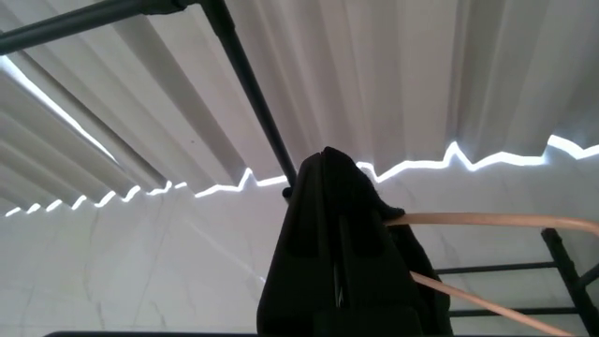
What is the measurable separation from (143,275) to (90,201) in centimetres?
68.1

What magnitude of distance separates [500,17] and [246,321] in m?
1.32

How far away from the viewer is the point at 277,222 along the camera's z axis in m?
1.38

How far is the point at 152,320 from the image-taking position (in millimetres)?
1330

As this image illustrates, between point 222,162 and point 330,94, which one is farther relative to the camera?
point 222,162

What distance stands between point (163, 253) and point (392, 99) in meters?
1.26

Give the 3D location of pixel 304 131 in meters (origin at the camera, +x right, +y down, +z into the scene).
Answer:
(0.037, -0.160, 1.245)

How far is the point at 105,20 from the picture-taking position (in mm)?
306

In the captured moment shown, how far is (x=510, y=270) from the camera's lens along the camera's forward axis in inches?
41.51

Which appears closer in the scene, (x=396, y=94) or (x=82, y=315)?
(x=396, y=94)

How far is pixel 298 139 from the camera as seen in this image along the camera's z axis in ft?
4.13

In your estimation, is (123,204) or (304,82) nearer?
(304,82)

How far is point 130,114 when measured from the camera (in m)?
1.18

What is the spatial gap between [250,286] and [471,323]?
32.57 inches

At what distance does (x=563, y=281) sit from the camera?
38.85 inches

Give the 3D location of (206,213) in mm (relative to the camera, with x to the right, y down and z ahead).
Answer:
(-448, 216, 1535)

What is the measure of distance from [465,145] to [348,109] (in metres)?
0.52

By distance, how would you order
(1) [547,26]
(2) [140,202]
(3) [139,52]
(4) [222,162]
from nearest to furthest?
(1) [547,26] < (3) [139,52] < (4) [222,162] < (2) [140,202]

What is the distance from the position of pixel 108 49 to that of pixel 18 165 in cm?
112.7

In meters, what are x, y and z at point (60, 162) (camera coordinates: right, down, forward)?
(-1.209, -0.045, 1.560)

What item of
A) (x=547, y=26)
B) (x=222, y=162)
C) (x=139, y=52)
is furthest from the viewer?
(x=222, y=162)

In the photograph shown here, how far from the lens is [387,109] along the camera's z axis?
107.2 centimetres

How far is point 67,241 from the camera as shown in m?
1.71
